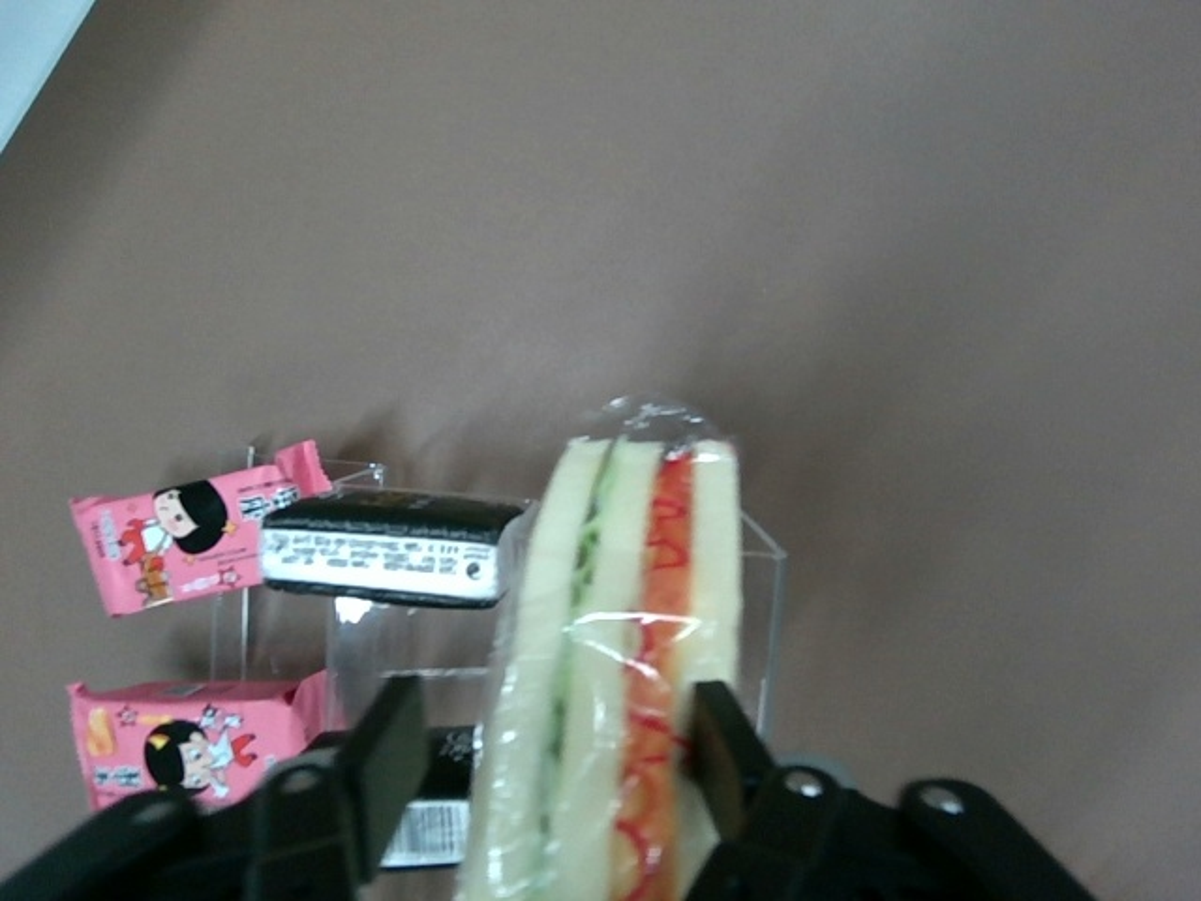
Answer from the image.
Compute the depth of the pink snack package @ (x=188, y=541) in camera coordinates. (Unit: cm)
30.4 cm
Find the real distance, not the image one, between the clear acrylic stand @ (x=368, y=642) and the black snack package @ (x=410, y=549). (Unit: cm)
17.1 cm
